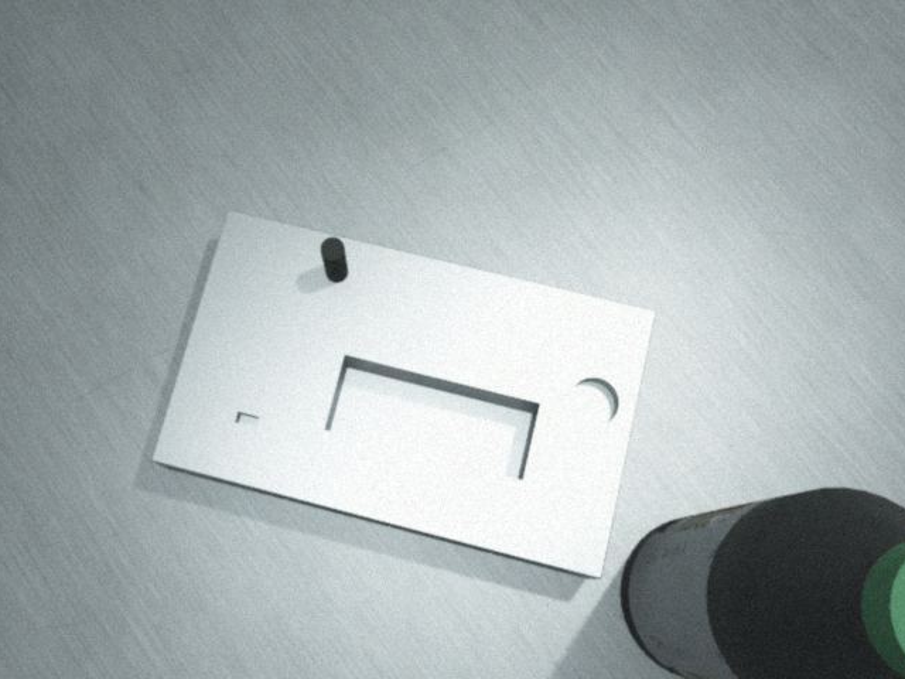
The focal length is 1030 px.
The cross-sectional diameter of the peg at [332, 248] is 9 millimetres.
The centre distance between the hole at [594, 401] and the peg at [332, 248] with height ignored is 105 millimetres.
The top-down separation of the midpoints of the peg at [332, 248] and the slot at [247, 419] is 64 millimetres.
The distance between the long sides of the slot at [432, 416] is 29 millimetres.
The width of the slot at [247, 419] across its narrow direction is 4 millimetres.
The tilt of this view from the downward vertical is 13 deg.
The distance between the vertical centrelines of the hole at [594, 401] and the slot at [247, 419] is 125 millimetres.
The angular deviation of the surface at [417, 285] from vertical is 90 deg.
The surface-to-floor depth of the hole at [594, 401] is 9 millimetres.
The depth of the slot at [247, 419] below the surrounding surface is 8 millimetres.
